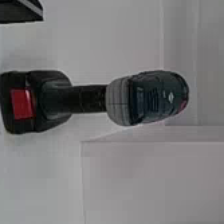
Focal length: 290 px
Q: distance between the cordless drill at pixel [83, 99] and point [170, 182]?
19.0 cm
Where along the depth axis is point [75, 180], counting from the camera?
44.3 cm
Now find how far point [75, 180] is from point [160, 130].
22.1 cm
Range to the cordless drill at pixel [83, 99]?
29.9 cm
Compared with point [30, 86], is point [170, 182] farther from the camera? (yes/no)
Yes
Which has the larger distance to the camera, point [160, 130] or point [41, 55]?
Point [160, 130]
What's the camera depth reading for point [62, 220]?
40.9 cm
